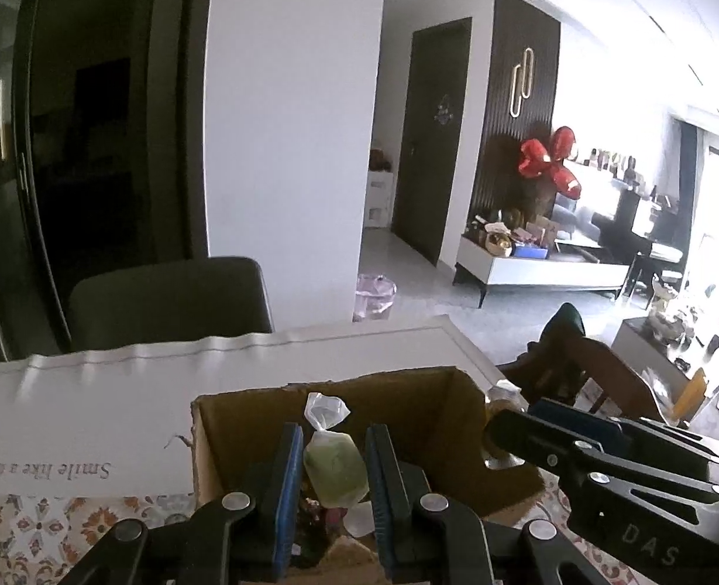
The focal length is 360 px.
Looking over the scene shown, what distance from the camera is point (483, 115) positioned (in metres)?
2.158

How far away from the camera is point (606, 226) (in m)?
3.036

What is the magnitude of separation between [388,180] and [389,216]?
0.376m

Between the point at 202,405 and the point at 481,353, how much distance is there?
19.48 inches

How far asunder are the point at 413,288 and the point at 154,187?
6.002 feet

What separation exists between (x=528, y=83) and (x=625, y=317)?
215.9cm

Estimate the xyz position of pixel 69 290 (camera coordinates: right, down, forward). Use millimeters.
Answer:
(-1246, -61, 1194)

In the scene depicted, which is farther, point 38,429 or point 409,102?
point 409,102

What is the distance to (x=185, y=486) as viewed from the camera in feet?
1.029

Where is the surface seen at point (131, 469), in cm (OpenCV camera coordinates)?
(-26.2, 19.6, 31.6)

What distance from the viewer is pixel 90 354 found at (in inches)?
18.71

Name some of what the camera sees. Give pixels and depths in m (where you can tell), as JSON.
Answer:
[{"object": "clear twisted wrapper", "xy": [334, 466]}, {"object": "open cardboard box", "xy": [425, 407], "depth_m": 0.324}, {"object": "white cloth", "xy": [46, 402], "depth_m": 0.367}]

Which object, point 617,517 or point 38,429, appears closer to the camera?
point 617,517

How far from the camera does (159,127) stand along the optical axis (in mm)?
1097

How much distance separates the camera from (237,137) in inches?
42.79

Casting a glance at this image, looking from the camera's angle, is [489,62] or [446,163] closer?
[489,62]

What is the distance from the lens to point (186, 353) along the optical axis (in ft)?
1.693

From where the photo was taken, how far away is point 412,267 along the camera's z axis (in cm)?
289.3
